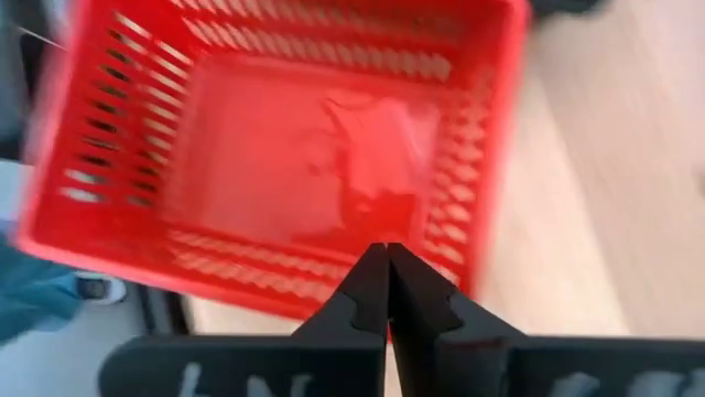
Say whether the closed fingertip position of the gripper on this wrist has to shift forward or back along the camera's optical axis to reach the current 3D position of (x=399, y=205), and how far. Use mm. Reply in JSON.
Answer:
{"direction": "forward", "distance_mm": 54}

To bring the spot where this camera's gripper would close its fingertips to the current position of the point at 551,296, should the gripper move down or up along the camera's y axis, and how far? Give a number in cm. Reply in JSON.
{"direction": "down", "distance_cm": 2.3}

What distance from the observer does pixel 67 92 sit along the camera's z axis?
12.0 centimetres

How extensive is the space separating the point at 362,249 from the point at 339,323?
103mm

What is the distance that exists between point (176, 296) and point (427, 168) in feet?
0.442

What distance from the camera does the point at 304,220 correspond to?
0.546 feet

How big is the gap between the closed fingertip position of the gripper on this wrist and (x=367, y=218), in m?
0.055

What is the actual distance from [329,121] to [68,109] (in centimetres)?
10.0

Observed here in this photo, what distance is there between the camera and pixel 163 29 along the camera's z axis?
156 mm

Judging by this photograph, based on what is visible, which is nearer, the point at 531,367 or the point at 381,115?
the point at 531,367

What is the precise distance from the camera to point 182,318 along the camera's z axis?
0.171 m

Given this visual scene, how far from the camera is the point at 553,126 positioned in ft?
0.521

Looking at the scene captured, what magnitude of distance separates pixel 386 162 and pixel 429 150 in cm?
2.0

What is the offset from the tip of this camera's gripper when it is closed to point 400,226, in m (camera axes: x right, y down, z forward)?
(0.012, -0.006, 0.053)

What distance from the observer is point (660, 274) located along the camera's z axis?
0.150 meters

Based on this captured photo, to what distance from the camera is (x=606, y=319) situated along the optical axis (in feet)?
0.495

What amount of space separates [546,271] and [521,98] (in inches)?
3.07

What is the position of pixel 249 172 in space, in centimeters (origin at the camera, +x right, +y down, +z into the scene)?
(-4.9, -1.3, 17.1)

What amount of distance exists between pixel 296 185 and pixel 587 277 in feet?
0.443

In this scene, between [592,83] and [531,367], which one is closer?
[531,367]

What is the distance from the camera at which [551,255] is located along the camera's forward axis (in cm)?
15.5

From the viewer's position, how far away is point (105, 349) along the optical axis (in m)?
0.173

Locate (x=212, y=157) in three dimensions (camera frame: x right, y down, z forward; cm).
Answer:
(-6.8, -2.1, 17.4)

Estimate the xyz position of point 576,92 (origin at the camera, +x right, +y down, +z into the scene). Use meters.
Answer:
(0.101, -0.048, 0.159)
